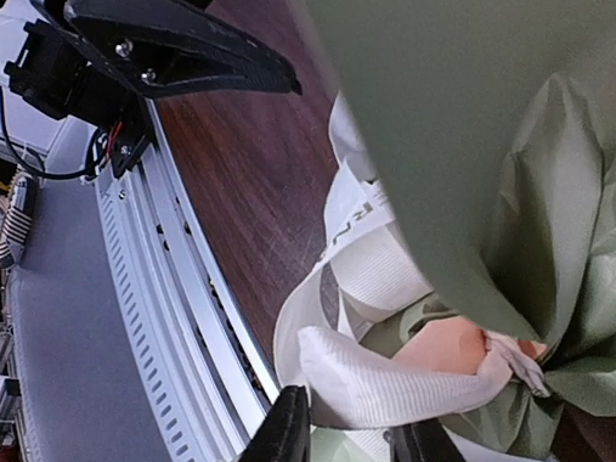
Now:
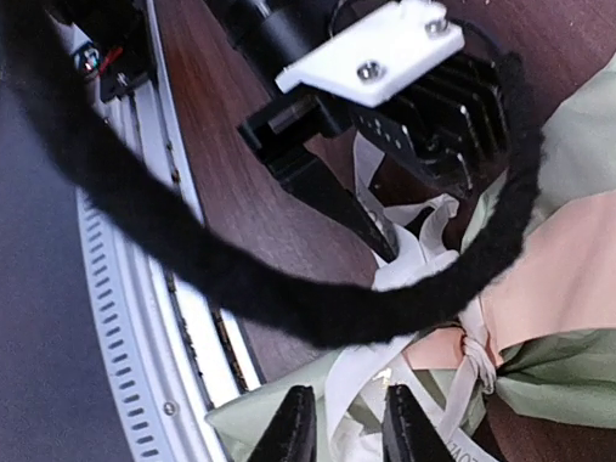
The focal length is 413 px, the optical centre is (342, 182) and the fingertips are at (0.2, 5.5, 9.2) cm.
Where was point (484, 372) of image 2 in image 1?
[521, 370]
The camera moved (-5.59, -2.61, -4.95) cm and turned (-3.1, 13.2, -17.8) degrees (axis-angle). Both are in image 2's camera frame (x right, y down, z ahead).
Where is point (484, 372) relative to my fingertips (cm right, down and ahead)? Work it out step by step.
Same point in image 1: (521, 370)
Lens distortion: noticeable, but triangulation still works here
With the camera's turn undone = (521, 370) rotated by (3.1, -13.2, 17.8) degrees = (359, 363)
Disparity in x = 359 - 484 = -125 px
Pixels from centre = 359 - 342 = 17 px
Depth = (focal length × move right - pixels from centre × move ahead) / disparity = (413 × (-5.59) - 17 × (-4.95)) / (-125) = (-2308.67 - (-84.15)) / (-125) = -2224.52 / (-125) = 17.8 cm
Right of the camera ≈ 6.9 cm
Down from the camera ≈ 9.2 cm
From the fingertips = (right, down, depth) - fingertips = (6.9, 9.2, 17.8) - (0.2, 5.5, 9.2) = (6.7, 3.7, 8.6) cm
Would closing now pinch that exact spot? no
